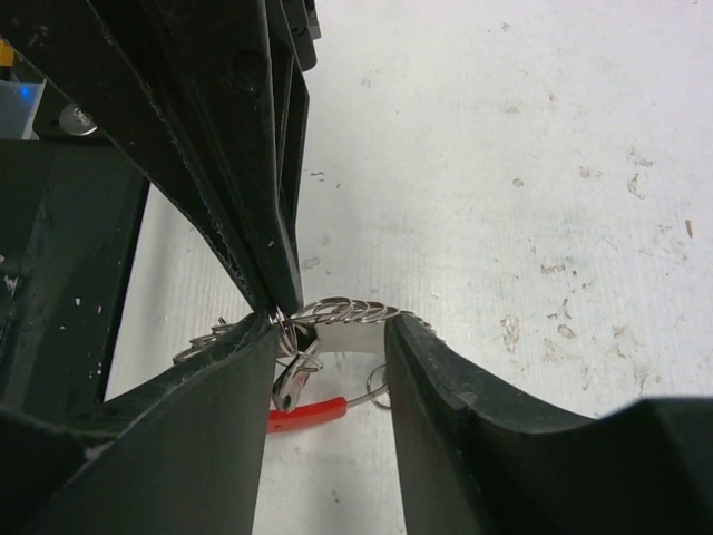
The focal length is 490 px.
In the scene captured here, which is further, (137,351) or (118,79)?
(137,351)

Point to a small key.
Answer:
(299, 378)

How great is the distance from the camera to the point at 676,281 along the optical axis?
299 millimetres

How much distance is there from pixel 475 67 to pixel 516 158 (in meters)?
0.08

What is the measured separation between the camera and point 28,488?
0.115 ft

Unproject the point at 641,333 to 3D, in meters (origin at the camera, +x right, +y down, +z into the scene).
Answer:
(0.165, 0.038, 0.285)

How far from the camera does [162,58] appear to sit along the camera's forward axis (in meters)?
0.10

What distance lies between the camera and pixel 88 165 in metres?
0.31

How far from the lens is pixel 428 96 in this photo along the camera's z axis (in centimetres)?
34.3

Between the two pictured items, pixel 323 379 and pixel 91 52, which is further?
pixel 323 379

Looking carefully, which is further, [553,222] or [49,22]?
[553,222]

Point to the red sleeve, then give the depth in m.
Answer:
[310,416], 0.255 m

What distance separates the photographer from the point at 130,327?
0.27 m

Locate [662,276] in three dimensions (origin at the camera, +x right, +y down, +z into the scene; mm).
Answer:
(186, 6, 299)

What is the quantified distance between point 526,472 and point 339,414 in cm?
22.3

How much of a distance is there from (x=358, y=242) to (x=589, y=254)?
14.3 cm

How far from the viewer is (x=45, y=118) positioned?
31.6 cm

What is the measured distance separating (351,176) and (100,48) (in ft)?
0.75

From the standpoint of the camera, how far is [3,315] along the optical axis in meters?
0.27
